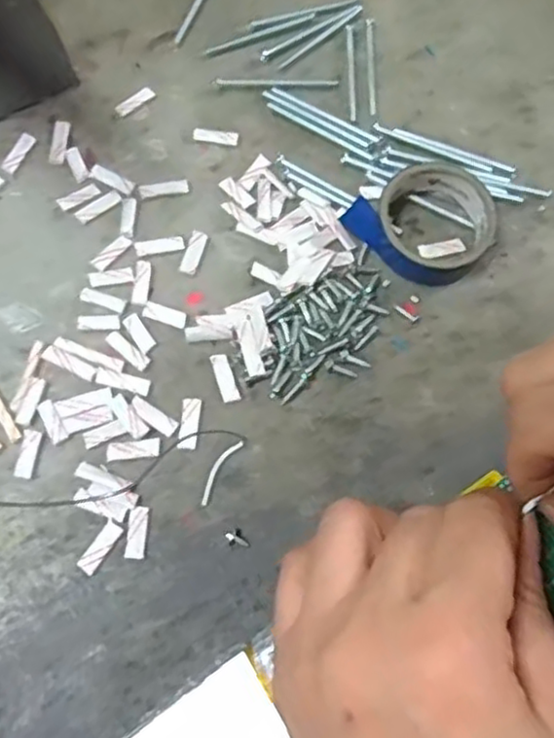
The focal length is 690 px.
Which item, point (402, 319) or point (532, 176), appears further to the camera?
point (532, 176)

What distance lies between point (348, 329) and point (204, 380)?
0.065 meters

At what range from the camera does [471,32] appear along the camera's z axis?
1.209 feet

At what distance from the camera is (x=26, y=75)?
1.113 ft

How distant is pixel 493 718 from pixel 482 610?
0.074ft

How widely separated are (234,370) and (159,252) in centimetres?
6.7

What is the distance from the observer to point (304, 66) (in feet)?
1.144

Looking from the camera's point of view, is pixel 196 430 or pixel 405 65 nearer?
pixel 196 430

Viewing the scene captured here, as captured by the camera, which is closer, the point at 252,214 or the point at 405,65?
the point at 252,214

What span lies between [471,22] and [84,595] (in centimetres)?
34.7

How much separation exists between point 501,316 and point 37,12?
0.285 meters

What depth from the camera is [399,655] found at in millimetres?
163

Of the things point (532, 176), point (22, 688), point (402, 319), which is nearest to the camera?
point (22, 688)

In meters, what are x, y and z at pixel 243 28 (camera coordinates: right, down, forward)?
(-0.018, -0.180, 0.356)

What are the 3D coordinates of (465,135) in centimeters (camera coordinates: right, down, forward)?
(9.5, -11.7, 34.1)

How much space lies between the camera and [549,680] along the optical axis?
17.9 cm

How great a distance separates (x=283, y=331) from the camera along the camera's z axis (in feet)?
0.962

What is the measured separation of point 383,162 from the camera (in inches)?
12.88

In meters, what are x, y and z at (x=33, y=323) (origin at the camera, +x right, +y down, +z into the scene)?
(-0.104, -0.020, 0.292)

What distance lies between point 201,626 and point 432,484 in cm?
10.5

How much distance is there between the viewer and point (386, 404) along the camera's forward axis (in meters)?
0.288

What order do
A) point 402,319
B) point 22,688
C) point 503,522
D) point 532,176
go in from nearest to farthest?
point 503,522 → point 22,688 → point 402,319 → point 532,176

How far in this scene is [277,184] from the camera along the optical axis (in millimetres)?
321
